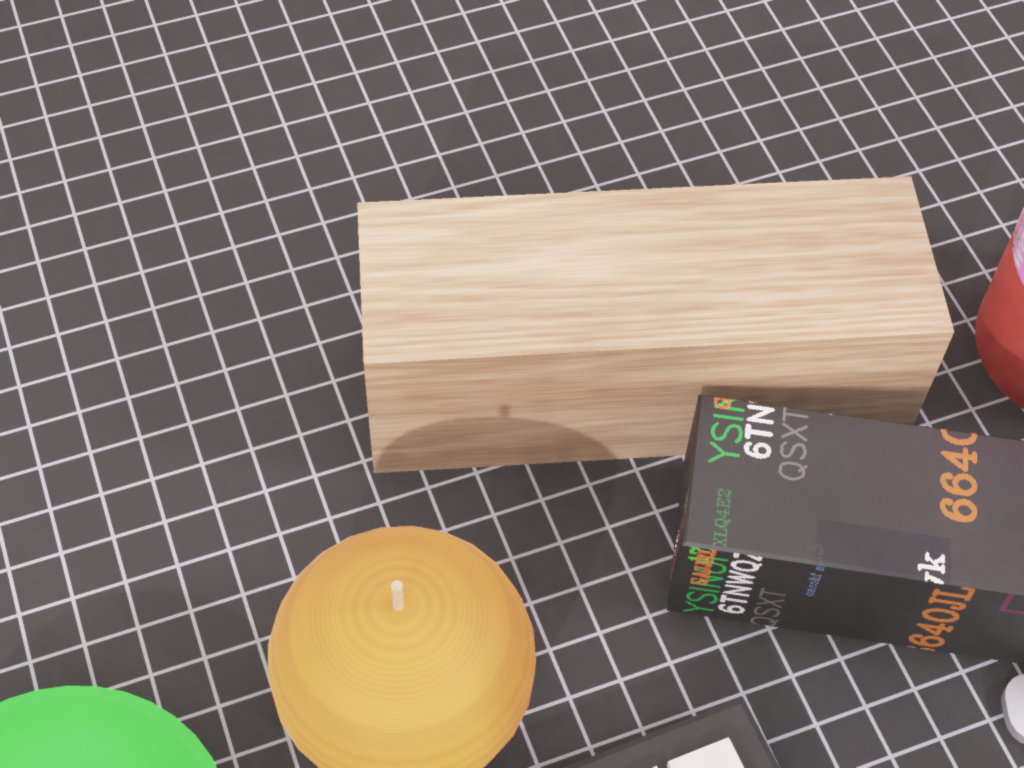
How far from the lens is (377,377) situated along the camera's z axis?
16.24 inches

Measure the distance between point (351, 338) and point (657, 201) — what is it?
10.0 cm

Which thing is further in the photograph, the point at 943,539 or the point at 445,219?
the point at 445,219

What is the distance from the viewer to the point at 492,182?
50.9cm

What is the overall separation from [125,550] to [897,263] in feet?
0.709

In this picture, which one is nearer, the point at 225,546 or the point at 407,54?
the point at 225,546

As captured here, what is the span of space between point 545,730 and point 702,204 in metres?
0.143

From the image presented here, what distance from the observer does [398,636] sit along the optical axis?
0.363 meters

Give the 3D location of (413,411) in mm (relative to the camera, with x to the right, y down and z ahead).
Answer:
(-25, 7, 427)

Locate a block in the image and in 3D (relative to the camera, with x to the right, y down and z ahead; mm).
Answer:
(638, 316), at (32, -17, 417)

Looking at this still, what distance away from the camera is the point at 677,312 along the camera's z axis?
16.44 inches

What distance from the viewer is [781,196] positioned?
439 mm

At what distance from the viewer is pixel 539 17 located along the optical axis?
21.60 inches

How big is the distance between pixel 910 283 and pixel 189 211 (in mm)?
216

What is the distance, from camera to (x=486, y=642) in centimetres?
36.9

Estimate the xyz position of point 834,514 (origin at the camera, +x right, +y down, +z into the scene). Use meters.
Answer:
(0.079, 0.032, 0.405)

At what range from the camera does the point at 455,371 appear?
413 millimetres
